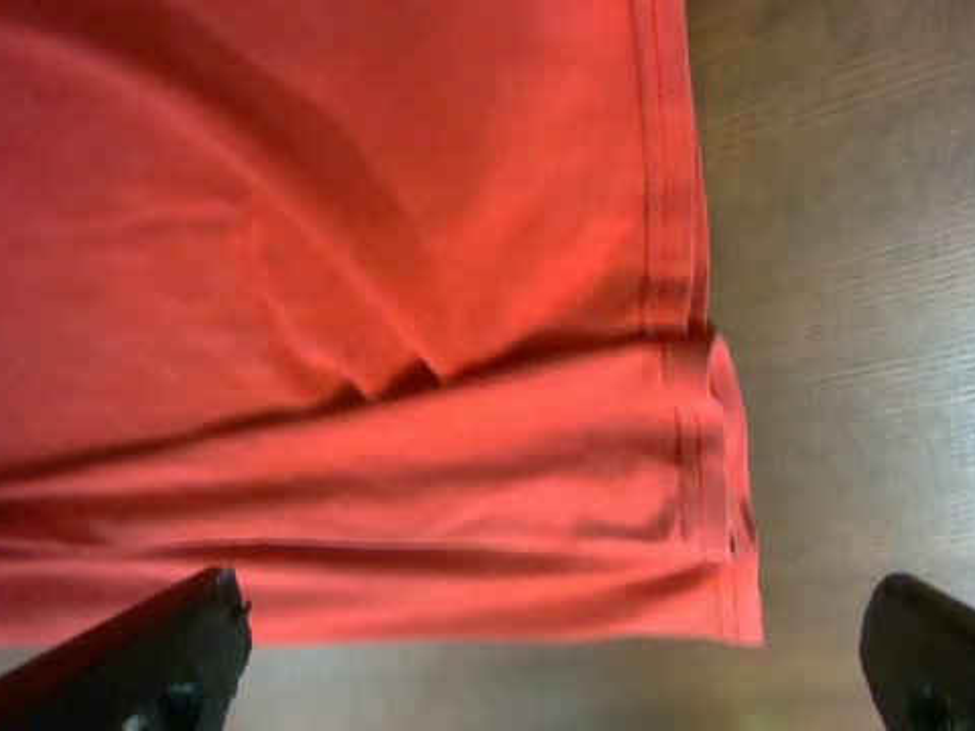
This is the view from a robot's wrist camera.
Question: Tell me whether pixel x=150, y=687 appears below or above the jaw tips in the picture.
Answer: below

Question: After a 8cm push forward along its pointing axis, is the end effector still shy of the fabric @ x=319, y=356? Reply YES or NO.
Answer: YES

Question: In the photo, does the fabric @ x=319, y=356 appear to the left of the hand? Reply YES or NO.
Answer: YES

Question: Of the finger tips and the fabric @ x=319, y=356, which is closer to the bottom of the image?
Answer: the finger tips

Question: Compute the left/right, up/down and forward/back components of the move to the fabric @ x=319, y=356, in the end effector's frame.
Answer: left: 9.2cm, down: 3.2cm, forward: 16.0cm

